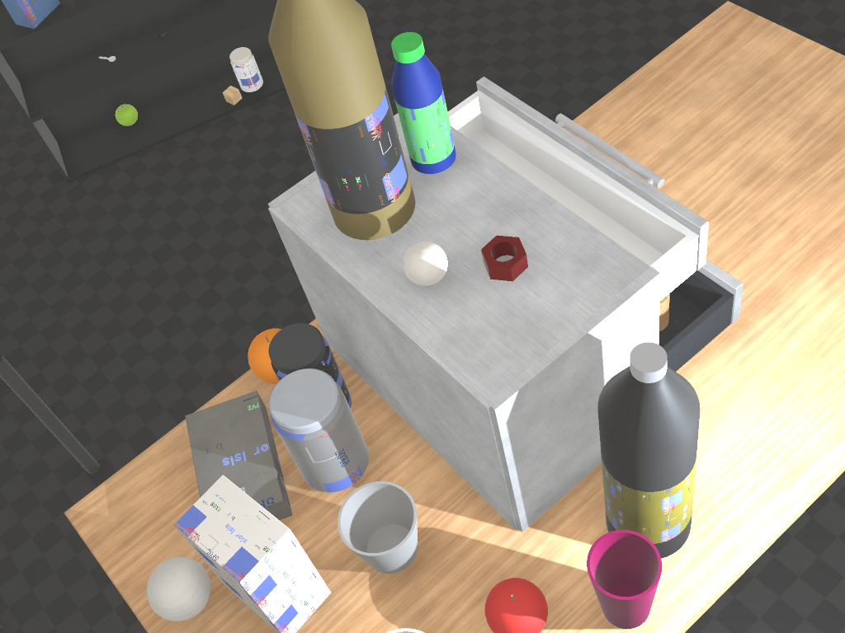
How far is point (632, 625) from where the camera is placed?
1018 mm

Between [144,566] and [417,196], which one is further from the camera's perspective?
[144,566]

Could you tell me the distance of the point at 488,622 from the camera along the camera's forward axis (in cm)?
102.1

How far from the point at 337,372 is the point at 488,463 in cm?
24.1

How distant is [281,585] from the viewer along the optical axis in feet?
3.328

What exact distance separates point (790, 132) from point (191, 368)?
1.479m

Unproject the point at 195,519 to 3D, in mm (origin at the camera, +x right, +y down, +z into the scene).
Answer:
(-220, 197, 1000)

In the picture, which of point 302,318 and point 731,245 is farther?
point 302,318

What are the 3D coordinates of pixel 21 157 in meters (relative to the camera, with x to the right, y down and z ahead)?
(-1.145, -0.455, 2.940)

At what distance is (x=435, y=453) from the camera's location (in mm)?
1183

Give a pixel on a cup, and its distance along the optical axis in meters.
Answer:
(625, 575), 1.037 meters

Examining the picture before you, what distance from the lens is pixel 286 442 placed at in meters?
1.094

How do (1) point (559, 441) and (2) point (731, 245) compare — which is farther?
(2) point (731, 245)

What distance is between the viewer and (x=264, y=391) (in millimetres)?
1276

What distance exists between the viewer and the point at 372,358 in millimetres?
1148

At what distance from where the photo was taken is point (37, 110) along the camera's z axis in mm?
2671

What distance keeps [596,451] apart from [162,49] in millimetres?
2034

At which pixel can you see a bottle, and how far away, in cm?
(649, 449), 88.0 cm

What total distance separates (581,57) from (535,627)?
2063mm
